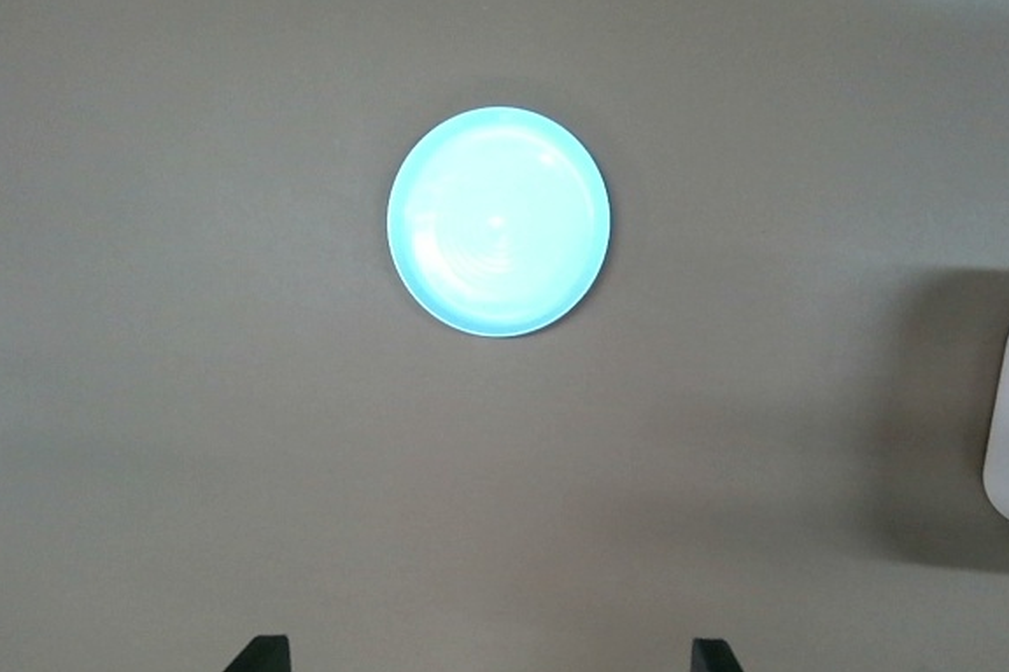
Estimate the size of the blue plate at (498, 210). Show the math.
Actual size ≈ 18.5 cm
Edge pixels: (498, 107), (498, 335)
Size in pixels = 335 - 107 = 228 px
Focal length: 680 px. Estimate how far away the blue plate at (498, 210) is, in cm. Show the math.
Depth = focal length × actual size / size in pixels = 680 × 18.5 / 228 = 55.2 cm
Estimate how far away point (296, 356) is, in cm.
60.5
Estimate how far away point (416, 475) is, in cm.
61.4
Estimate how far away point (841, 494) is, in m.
0.592
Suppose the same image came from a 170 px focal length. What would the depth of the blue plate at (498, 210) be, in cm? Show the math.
Depth = focal length × actual size / size in pixels = 170 × 18.5 / 228 = 13.8 cm
